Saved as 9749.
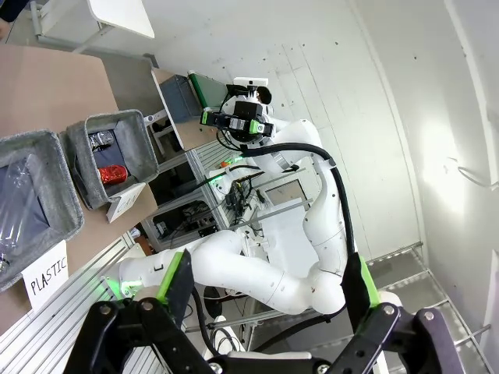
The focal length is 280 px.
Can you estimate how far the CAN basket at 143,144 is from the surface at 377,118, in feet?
9.5

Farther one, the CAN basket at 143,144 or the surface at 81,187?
CAN basket at 143,144

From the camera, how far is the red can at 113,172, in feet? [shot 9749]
2.4

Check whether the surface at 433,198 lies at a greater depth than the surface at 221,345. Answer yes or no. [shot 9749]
yes

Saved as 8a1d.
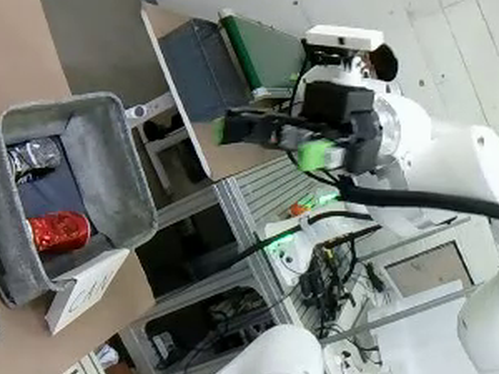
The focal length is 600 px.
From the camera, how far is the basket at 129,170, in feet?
2.9

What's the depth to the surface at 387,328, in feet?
6.7

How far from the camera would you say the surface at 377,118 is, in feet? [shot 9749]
9.8

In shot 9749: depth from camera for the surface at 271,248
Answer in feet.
6.6

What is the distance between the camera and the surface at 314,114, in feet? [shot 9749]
10.3

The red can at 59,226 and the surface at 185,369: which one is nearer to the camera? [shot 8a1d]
red can at 59,226

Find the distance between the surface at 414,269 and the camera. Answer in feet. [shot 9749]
10.4

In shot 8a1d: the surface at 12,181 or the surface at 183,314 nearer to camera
surface at 12,181

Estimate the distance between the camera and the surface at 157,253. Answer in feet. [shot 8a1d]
7.9

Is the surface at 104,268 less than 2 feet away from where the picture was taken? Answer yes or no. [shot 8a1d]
no

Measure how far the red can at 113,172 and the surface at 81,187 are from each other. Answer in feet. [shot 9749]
0.4

